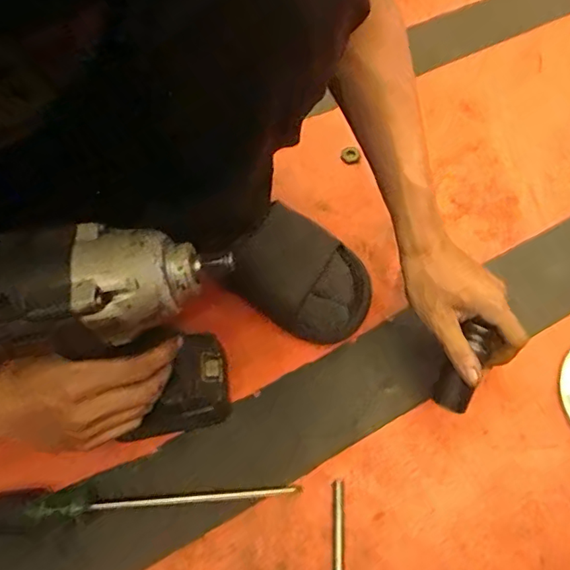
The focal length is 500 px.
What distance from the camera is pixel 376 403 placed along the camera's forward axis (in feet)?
1.689

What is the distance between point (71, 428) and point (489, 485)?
35.6 centimetres

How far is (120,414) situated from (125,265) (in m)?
0.149

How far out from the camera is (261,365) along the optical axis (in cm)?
54.5

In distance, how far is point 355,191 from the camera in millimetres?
629

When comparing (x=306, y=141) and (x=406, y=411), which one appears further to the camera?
(x=306, y=141)

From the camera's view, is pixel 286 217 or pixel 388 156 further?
pixel 286 217

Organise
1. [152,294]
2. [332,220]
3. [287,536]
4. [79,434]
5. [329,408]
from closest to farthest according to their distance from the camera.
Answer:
[152,294], [79,434], [287,536], [329,408], [332,220]

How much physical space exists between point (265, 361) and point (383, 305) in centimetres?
14.2

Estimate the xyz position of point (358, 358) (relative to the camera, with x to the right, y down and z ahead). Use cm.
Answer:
(8.3, 8.1, 55.3)

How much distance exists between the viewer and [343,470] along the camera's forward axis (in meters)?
0.483

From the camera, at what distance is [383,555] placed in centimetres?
44.3

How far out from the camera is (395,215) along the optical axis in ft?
1.399

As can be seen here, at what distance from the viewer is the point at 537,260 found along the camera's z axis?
0.554 m

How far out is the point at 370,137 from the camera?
1.363 ft

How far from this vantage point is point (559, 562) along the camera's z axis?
1.390ft

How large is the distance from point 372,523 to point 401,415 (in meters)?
0.100

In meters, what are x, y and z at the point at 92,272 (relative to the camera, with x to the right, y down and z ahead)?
(-0.106, -0.008, 0.306)

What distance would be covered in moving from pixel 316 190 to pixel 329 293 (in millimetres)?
175

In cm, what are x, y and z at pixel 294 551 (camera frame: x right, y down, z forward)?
(1.2, 23.6, 46.5)

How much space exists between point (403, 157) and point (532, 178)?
0.996 ft

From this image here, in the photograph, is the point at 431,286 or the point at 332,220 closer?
the point at 431,286

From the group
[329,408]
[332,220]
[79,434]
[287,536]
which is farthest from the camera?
[332,220]
